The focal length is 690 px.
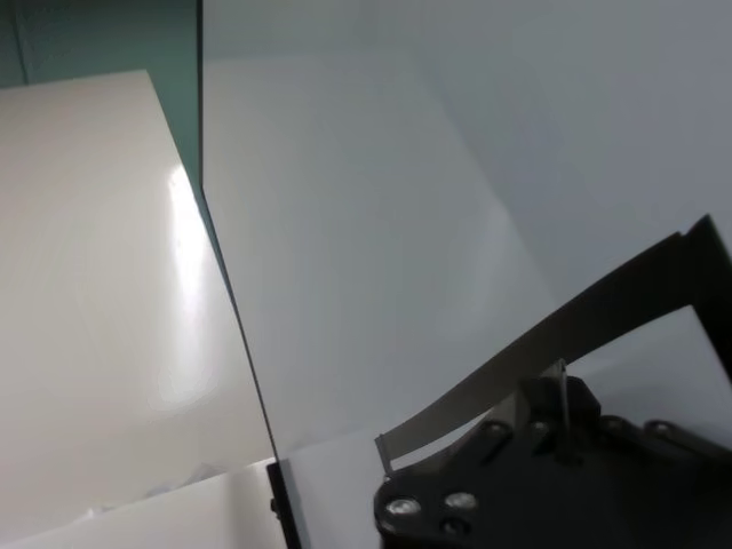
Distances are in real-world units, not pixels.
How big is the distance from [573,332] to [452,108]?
0.311 ft

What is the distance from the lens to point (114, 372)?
1.380 meters

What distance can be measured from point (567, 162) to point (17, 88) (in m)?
1.963

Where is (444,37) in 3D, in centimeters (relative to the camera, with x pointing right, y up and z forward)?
(2.5, 9.0, 25.3)

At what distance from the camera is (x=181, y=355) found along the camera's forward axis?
4.676 feet

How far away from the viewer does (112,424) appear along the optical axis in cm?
130.9

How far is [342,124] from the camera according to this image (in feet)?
1.228

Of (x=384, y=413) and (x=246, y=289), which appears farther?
(x=246, y=289)

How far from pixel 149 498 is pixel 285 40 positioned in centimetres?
89.3

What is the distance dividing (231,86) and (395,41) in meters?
0.386

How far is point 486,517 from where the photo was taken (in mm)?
116

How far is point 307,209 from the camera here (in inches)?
19.20

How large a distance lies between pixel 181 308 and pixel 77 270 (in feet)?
0.800

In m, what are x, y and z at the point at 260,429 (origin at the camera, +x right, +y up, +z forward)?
(-0.224, -0.282, 1.347)

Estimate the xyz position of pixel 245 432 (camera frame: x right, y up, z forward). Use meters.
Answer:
(-0.252, -0.288, 1.341)

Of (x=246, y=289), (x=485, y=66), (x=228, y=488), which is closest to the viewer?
(x=485, y=66)

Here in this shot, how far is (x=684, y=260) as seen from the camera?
174mm

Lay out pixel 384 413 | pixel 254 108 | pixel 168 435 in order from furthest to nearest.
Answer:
pixel 168 435 → pixel 254 108 → pixel 384 413

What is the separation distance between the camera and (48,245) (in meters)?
1.541

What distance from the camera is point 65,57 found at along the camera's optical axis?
6.349 feet

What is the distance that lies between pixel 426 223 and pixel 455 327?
47mm

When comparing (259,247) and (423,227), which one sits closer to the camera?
(423,227)

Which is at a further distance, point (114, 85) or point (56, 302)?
point (114, 85)
